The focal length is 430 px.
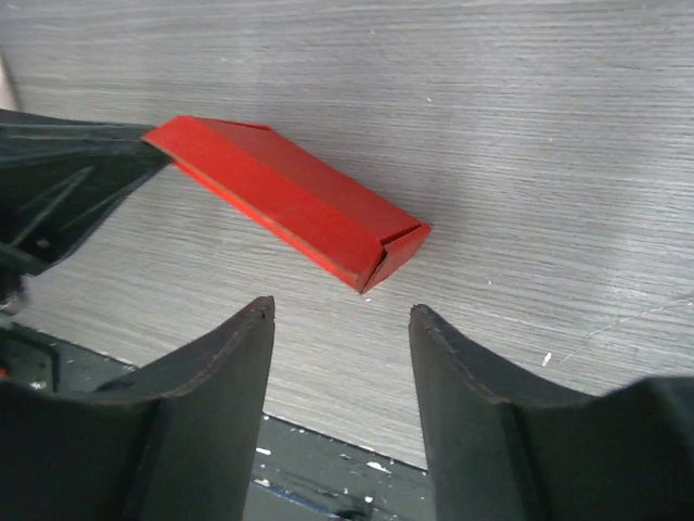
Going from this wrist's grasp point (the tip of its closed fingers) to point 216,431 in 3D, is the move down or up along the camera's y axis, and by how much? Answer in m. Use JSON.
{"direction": "down", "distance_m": 0.018}

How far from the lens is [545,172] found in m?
0.227

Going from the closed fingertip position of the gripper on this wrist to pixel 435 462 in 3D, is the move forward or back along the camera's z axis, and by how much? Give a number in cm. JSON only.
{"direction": "back", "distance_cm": 4.0}

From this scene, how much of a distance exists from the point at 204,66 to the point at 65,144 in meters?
0.142

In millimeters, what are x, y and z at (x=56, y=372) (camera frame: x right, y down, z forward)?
(-280, 108, 403)

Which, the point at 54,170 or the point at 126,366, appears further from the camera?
the point at 126,366

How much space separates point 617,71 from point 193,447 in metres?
0.244

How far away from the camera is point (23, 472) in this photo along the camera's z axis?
0.041 meters

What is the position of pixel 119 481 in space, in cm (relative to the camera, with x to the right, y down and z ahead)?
(-3.1, 3.0, 5.7)

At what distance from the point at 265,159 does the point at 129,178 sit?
66mm

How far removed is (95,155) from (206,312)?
165 mm

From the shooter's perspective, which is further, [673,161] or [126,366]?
[126,366]

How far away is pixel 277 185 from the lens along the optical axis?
0.193 m

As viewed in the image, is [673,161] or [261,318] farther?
[673,161]

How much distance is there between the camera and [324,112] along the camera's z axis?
0.267 meters

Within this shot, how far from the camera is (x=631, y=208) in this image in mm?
215

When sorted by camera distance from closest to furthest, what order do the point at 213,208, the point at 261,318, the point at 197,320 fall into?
the point at 261,318, the point at 213,208, the point at 197,320

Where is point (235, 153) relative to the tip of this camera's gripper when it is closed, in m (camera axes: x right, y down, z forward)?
(-0.051, -0.068, 0.051)

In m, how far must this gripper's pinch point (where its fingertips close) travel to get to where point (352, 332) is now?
0.139

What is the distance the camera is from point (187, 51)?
29.6 cm

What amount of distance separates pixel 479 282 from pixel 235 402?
18.2cm

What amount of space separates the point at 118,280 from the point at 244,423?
0.300 m

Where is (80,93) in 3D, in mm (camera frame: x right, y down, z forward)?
(-216, -134, 338)

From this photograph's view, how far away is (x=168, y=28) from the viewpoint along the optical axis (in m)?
0.298

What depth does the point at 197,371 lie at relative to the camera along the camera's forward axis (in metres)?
0.084

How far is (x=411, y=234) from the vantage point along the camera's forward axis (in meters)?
0.221

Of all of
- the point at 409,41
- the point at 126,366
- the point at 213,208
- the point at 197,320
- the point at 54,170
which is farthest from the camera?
the point at 126,366
